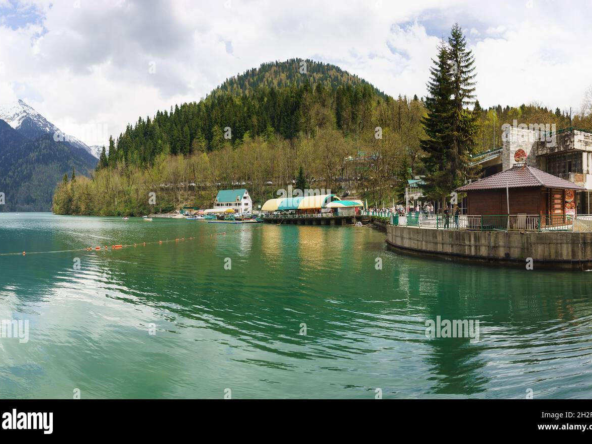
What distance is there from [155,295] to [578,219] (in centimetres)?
2551

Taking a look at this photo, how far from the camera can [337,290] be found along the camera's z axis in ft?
60.4

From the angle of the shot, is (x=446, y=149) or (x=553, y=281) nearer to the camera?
(x=553, y=281)

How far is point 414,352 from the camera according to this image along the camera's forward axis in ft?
33.8

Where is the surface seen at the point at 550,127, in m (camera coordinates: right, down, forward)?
(48.97, -18.08, 72.96)

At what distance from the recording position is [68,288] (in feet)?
66.7

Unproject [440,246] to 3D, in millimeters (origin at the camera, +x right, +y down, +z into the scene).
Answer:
(10837, 1818, 28628)

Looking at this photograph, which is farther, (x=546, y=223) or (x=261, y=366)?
(x=546, y=223)

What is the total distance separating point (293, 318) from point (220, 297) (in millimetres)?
4759

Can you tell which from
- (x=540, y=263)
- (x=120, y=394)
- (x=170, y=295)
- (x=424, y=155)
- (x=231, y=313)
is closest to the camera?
(x=120, y=394)

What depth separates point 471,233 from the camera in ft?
87.9

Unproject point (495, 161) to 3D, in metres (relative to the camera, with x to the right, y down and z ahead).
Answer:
(23.56, -7.17, 44.87)

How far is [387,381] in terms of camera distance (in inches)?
338

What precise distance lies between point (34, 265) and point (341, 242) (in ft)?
93.8

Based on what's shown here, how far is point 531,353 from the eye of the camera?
9.94 meters

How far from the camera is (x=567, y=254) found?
23289mm

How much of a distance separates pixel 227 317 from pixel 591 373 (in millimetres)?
10660

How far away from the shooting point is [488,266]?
82.6 ft

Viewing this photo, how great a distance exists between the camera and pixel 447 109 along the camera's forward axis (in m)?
41.7

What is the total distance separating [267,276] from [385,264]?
354 inches

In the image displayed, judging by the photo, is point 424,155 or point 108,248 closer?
point 108,248

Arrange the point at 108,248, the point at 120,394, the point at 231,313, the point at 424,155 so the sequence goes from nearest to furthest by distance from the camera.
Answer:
the point at 120,394 → the point at 231,313 → the point at 108,248 → the point at 424,155
